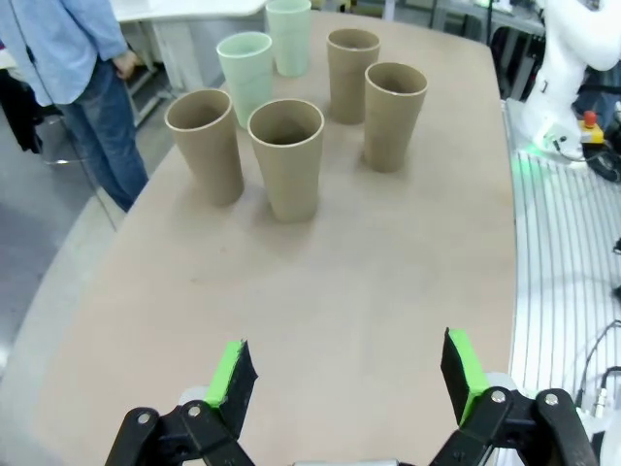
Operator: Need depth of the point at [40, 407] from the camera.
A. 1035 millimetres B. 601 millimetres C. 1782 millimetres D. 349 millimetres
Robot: D. 349 millimetres
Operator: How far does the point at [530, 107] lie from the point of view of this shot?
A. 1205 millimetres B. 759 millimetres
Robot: B. 759 millimetres
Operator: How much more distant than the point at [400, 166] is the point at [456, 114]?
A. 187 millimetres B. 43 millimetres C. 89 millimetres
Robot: C. 89 millimetres
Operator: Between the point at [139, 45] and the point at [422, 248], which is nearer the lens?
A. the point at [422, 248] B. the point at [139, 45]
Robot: A. the point at [422, 248]
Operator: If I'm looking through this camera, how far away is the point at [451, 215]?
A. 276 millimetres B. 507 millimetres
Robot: B. 507 millimetres
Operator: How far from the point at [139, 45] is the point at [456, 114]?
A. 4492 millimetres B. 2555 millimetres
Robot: B. 2555 millimetres
